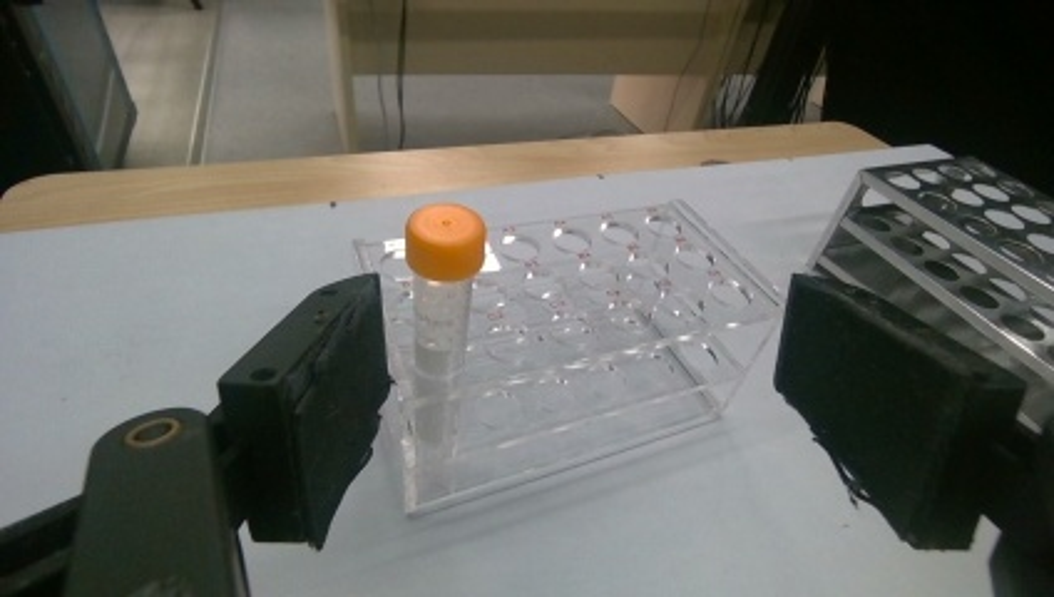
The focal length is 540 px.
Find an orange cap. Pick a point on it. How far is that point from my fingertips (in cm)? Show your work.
Where the fingertips would meet: at (575, 329), depth ≈ 11.2 cm
Orange cap: at (443, 225), depth ≈ 13.8 cm
Ahead = object depth - fingertip depth = 13.8 - 11.2 = 2.6 cm
Right of the fingertips ≈ -3.1 cm
Down from the fingertips ≈ -2.5 cm
Straight-line distance = √(ahead² + right² + down²) = √(2.6² + (-3.1)² + (-2.5)²) = 4.8 cm
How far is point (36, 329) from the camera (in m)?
0.24
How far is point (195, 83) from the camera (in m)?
2.06
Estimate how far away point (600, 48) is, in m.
1.55
